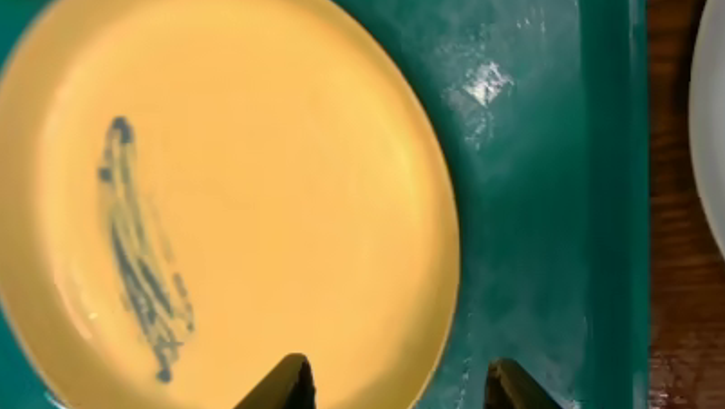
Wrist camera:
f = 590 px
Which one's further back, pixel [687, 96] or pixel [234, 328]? Pixel [234, 328]
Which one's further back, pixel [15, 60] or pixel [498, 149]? Pixel [15, 60]
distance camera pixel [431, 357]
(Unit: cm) About 19.3 cm
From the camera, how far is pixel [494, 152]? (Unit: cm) About 18.3 cm
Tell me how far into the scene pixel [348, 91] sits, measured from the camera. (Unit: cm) About 19.2 cm
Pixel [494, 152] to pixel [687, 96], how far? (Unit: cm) About 5.8 cm
